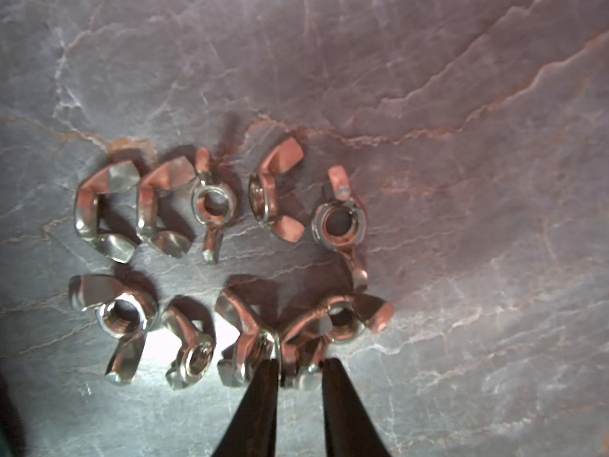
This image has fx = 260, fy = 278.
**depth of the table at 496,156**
About 9.9 cm

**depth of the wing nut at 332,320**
About 10.8 cm

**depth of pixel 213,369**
About 11.2 cm

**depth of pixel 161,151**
About 9.0 cm

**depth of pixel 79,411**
About 11.2 cm

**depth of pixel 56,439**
About 11.5 cm

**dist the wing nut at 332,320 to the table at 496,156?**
About 8.4 cm

